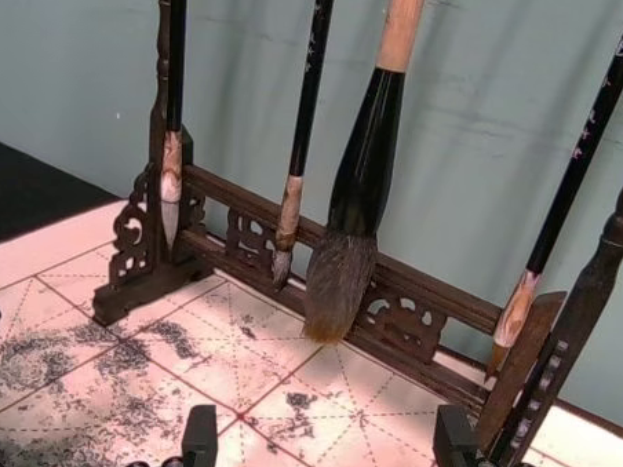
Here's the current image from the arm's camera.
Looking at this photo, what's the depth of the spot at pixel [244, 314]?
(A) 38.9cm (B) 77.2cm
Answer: A
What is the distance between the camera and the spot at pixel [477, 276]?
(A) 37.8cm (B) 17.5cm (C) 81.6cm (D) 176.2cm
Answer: A
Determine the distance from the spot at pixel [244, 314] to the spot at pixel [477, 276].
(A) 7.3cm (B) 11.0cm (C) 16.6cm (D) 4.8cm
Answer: C
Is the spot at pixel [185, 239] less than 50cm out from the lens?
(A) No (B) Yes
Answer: B
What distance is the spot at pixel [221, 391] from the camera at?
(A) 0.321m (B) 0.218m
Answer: A
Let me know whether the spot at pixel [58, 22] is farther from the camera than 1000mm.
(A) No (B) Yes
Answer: A
